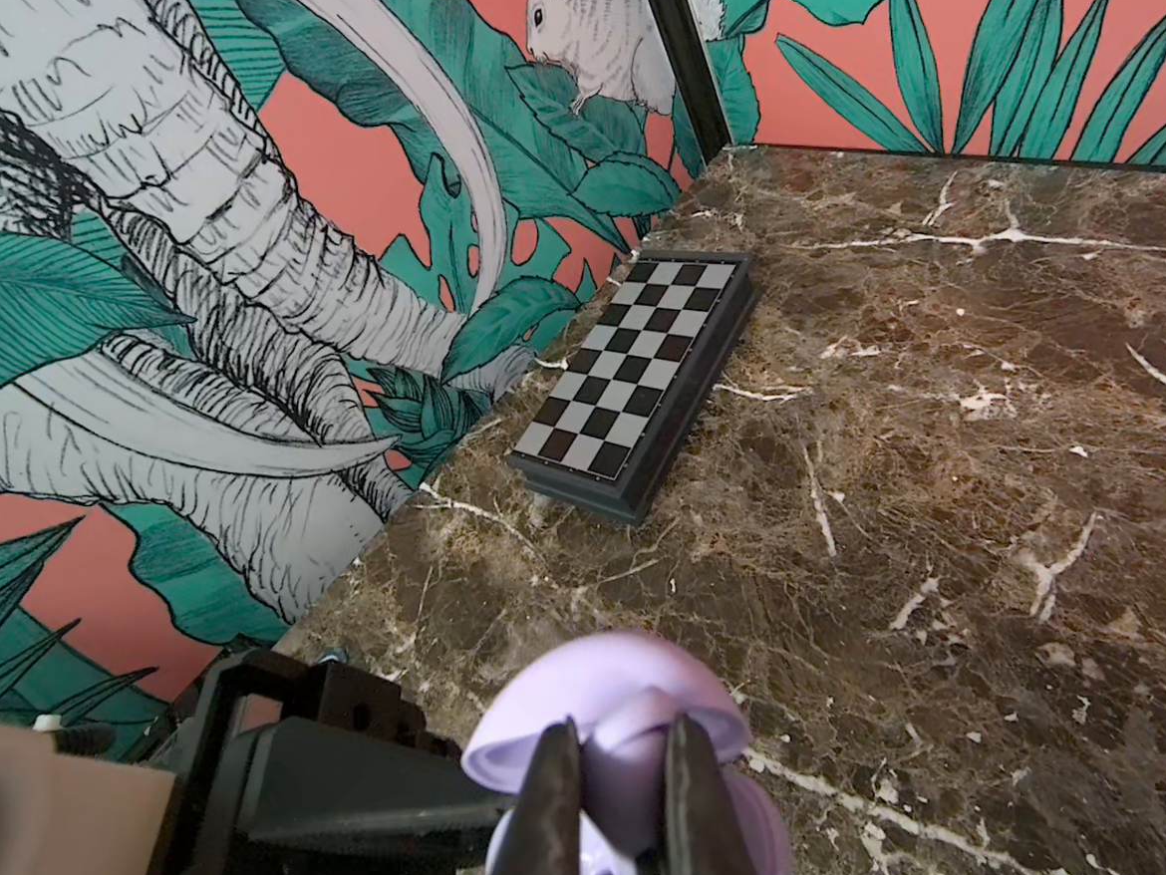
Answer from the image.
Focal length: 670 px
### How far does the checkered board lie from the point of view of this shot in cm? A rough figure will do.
About 53 cm.

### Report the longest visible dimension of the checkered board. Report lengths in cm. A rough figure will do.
About 25 cm.

